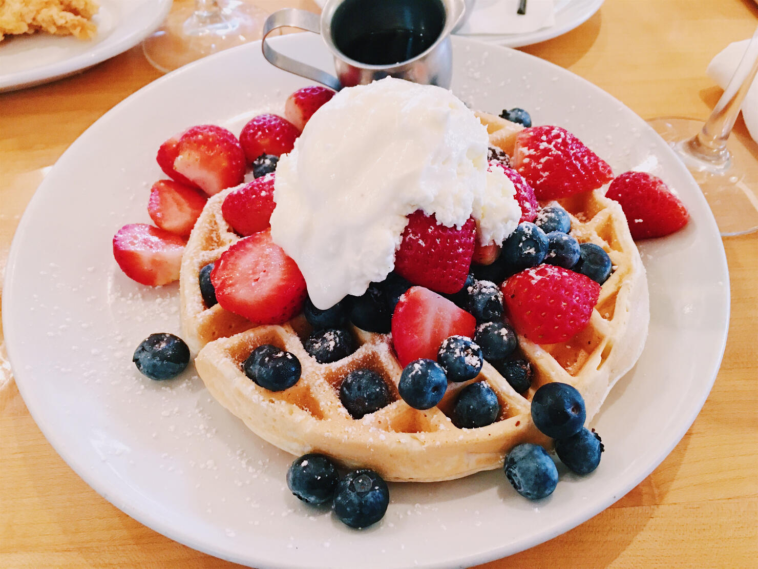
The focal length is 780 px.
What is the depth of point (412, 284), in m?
0.29
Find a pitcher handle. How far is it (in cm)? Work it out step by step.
Position in the image: (288, 61)
Edge pixels: (275, 11), (335, 90)
Apparent size = √((335 - 275)² + (90 - 11)²) = 99 px
Real size ≈ 4.5 cm
Distance = focal length · real size / apparent size = 780 · 4.5 / 99 = 35.5 cm
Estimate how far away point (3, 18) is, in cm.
43.6
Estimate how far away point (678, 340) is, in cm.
31.3
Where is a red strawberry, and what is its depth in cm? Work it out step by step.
Position in the image: (549, 303)
Edge pixels: (504, 303), (596, 302)
Apparent size = √((596 - 504)² + (303 - 302)²) = 92 px
Real size ≈ 3.4 cm
Distance = focal length · real size / apparent size = 780 · 3.4 / 92 = 28.8 cm
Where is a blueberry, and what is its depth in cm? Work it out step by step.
Position in the image: (361, 499)
Edge pixels: (347, 524), (375, 472)
Apparent size = √((375 - 347)² + (524 - 472)²) = 59 px
Real size ≈ 2.0 cm
Distance = focal length · real size / apparent size = 780 · 2.0 / 59 = 26.4 cm
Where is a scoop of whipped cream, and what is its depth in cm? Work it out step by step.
Position in the image: (382, 182)
Edge pixels: (275, 241), (484, 127)
Apparent size = √((484 - 275)² + (241 - 127)²) = 238 px
Real size ≈ 8.5 cm
Distance = focal length · real size / apparent size = 780 · 8.5 / 238 = 27.9 cm
